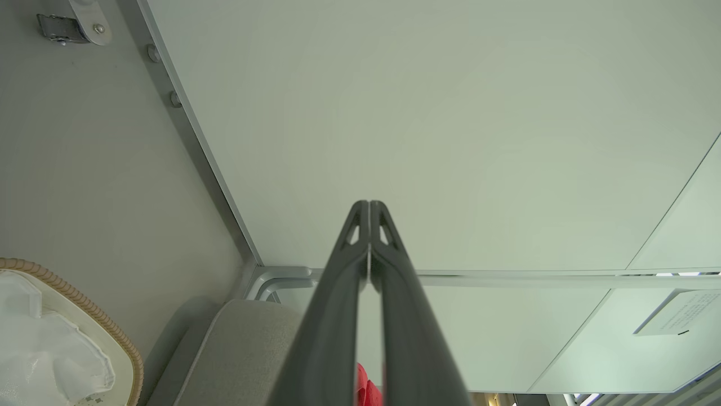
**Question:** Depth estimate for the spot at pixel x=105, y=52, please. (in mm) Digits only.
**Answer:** 466

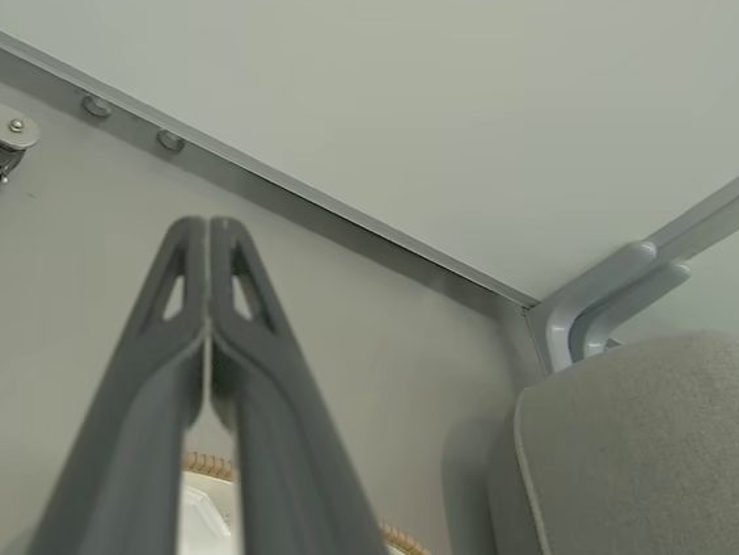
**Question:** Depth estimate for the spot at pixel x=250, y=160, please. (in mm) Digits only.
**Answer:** 747

